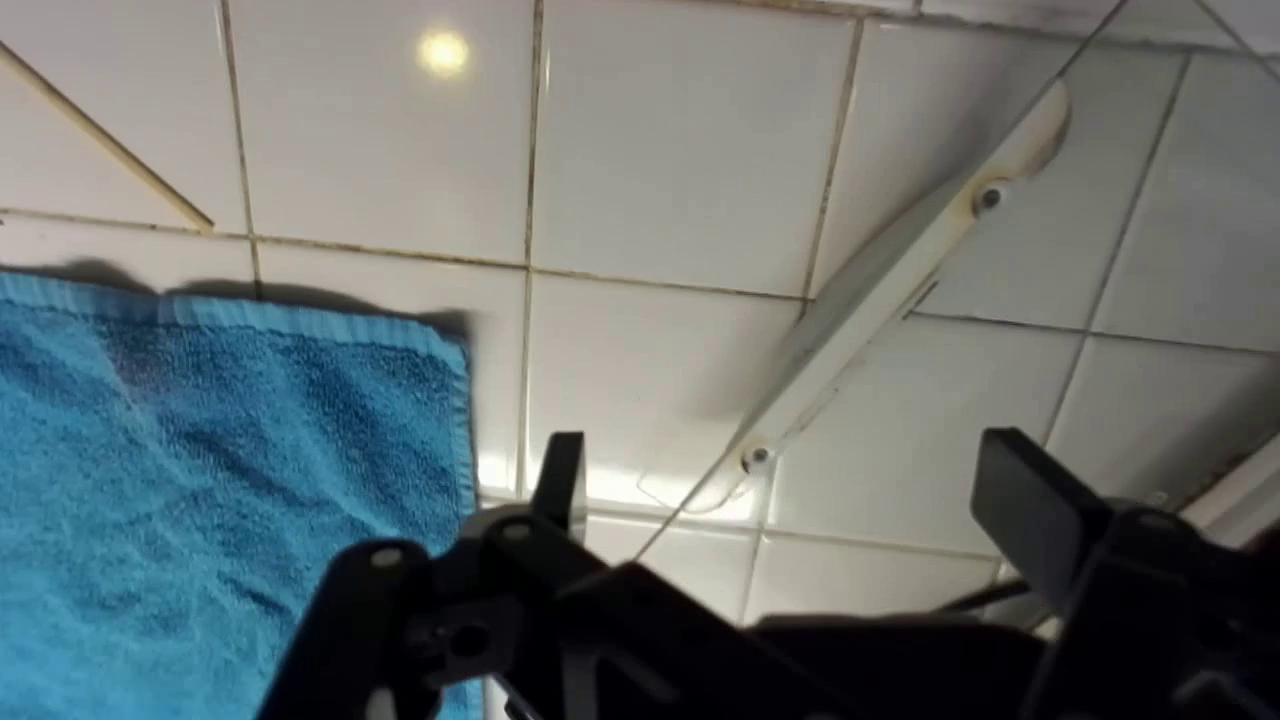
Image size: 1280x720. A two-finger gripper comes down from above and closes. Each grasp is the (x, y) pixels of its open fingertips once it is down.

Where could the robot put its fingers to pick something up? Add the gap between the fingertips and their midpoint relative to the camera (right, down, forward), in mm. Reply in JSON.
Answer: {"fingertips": [[806, 298], [887, 342]], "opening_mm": 38, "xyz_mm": [79, -18, 289]}

